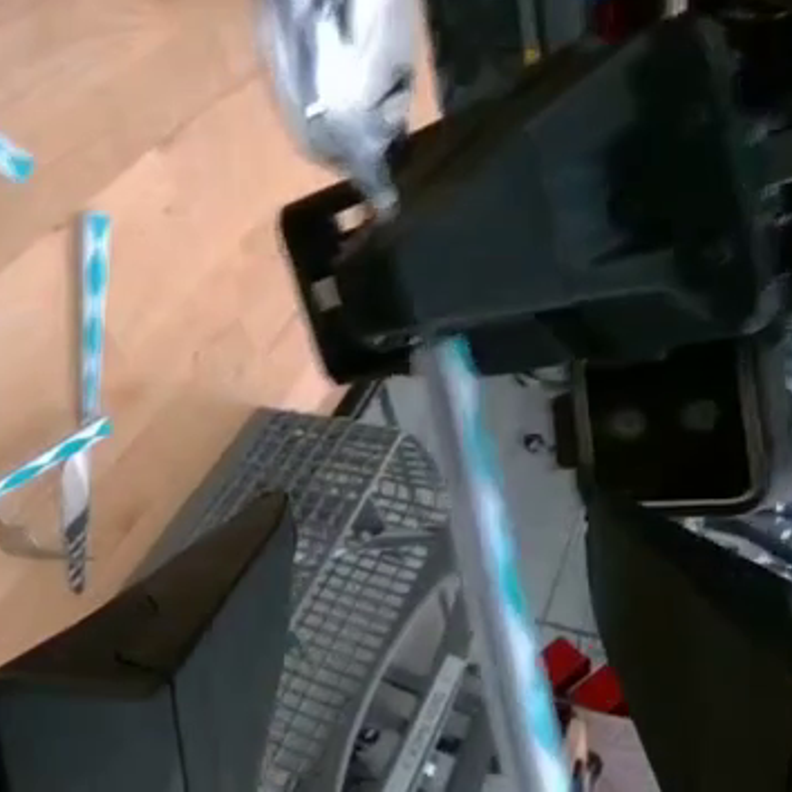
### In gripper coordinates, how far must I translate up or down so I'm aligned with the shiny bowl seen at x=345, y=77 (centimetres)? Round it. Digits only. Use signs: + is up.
6

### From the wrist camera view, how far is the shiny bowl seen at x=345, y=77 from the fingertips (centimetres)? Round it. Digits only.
7

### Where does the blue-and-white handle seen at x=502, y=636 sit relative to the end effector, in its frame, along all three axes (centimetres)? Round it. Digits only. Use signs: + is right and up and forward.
(1, -2, 0)

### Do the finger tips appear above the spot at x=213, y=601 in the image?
yes

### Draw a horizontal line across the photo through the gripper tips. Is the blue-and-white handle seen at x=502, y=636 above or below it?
below

